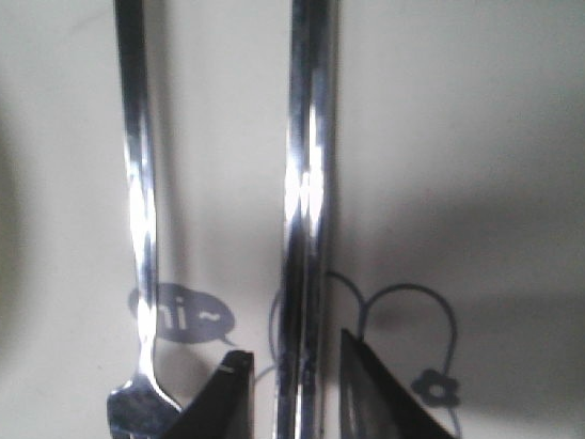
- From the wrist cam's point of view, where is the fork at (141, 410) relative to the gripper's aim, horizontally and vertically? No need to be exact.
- left: 44mm, then down: 23mm
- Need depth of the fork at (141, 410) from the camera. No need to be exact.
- 145mm
